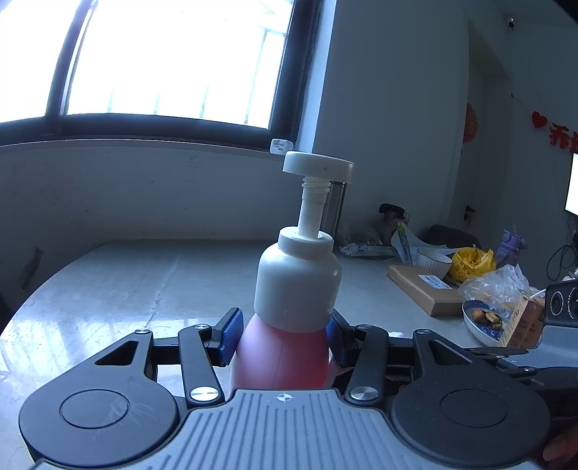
In this image, the depth of the yellow bag at (469, 260) is roughly 26.7 in.
Between the white bowl at (433, 256) and the pale marble table at (126, 282), the object deeper in the scene is the white bowl.
Along the camera's viewing axis, the pump bottle at (289, 325) is 4.4 in out.
The estimated distance from the pale marble table at (126, 282) to the point at (489, 158) is 77.6 in.
Measured from the camera, the closer of the point at (510, 138) and the cardboard box at (422, 289) is the cardboard box at (422, 289).
Going straight from the pump bottle at (289, 325) to the yellow bag at (469, 260) covers 29.1 in.
